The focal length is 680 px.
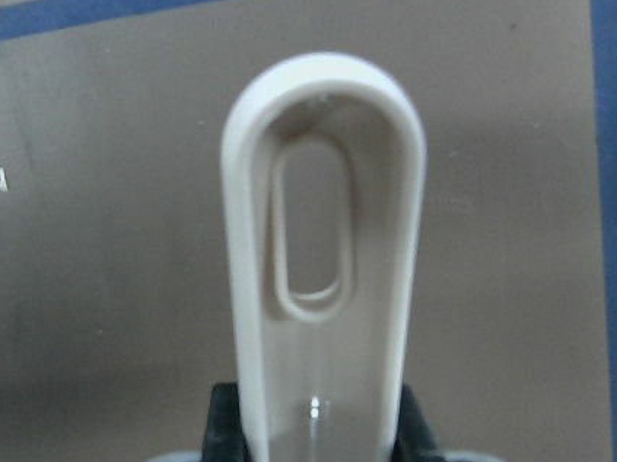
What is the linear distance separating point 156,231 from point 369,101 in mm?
115

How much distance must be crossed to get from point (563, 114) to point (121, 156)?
0.469ft

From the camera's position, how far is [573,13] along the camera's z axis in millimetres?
218

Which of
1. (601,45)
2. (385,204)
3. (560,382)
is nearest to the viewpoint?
(385,204)

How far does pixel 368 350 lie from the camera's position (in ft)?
0.45

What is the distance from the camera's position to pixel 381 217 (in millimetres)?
139

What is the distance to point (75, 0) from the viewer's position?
8.23 inches

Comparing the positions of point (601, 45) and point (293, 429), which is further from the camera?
point (601, 45)

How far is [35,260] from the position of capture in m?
0.23

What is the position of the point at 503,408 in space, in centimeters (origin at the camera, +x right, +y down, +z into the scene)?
(6.9, 6.3, 24.6)

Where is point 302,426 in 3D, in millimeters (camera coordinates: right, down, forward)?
(-1, 42, 144)

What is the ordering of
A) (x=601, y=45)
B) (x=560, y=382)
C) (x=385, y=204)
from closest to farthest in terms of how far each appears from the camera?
(x=385, y=204)
(x=601, y=45)
(x=560, y=382)

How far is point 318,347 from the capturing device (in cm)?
13.9

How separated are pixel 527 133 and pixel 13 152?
0.17 meters

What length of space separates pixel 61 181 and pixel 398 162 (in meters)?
0.13

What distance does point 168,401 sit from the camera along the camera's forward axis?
0.787 ft

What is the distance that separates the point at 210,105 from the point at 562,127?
11.3cm

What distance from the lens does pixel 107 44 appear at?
0.21 metres

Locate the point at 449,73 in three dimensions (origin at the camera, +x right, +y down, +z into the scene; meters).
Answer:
(0.044, -0.050, 0.220)

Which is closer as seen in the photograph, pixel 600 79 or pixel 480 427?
pixel 600 79

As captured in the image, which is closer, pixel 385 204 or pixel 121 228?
pixel 385 204

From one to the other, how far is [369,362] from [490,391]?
12.2 cm

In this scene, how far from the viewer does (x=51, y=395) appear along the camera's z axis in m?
0.24
